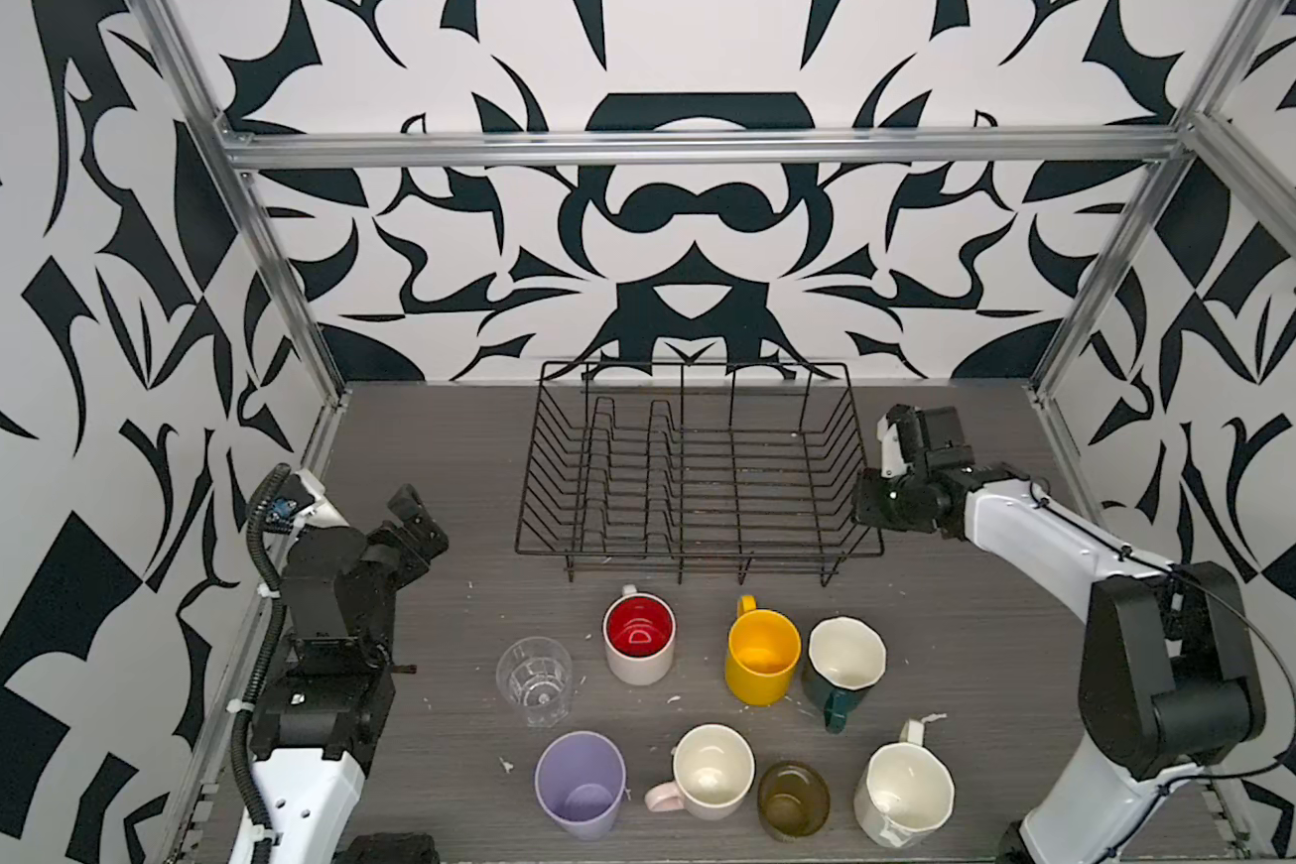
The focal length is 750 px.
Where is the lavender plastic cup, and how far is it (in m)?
(581, 785), 0.834 m
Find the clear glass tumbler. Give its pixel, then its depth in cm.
(534, 678), 91.0 cm
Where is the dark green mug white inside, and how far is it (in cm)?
(848, 653), 85.4 cm
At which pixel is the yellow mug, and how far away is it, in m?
(763, 650), 0.914 m
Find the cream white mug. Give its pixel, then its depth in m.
(907, 790), 0.832 m
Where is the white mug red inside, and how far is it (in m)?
(638, 629), 0.937 m
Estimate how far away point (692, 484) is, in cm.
107.9
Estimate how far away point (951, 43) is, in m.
0.88
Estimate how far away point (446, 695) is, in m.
0.91
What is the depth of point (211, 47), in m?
0.88
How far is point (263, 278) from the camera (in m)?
1.08
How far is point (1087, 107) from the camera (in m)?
0.94
